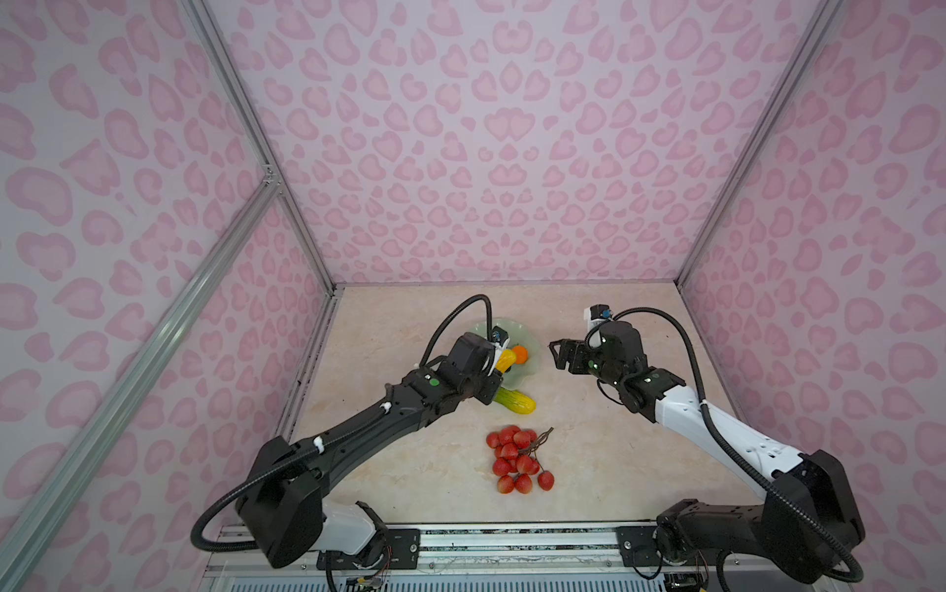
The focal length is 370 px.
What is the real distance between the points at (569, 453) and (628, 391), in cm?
33.2
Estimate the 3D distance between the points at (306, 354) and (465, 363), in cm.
72.2
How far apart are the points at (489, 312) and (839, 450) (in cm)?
74.7
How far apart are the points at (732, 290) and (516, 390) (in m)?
0.68
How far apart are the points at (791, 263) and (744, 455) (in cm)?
60.5
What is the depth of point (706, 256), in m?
1.15
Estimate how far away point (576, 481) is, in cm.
83.5
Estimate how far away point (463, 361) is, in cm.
61.2
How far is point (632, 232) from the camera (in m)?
1.12
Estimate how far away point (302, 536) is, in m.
0.44
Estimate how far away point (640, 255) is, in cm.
119.0
